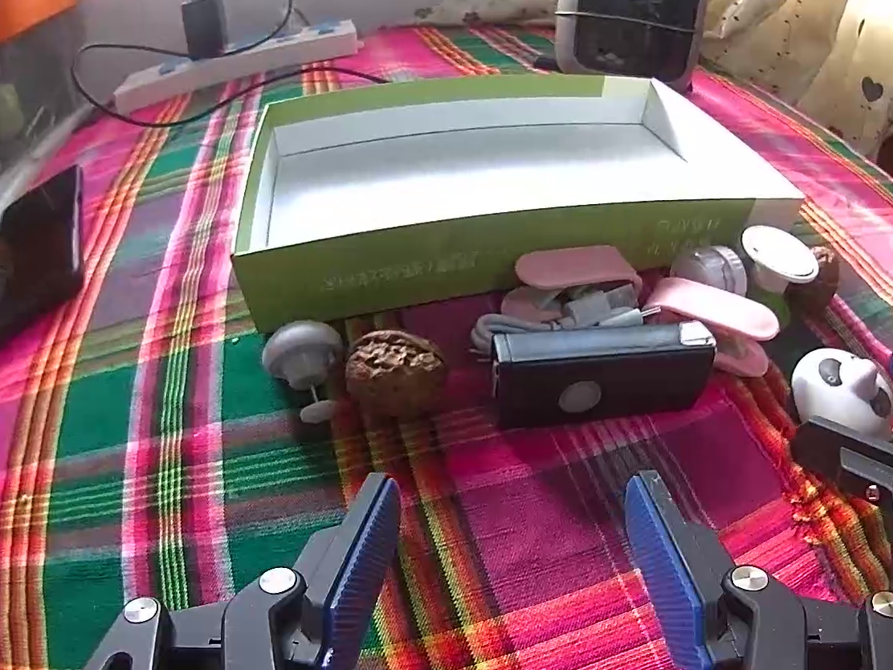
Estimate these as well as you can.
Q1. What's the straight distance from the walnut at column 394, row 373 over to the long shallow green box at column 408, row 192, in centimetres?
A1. Roughly 12.5 centimetres.

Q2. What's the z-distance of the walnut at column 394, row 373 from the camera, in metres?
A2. Roughly 0.132 metres.

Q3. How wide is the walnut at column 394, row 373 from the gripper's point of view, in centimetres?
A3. Maybe 2.9 centimetres.

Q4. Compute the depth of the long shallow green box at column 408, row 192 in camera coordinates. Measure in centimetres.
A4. Approximately 22.3 centimetres.

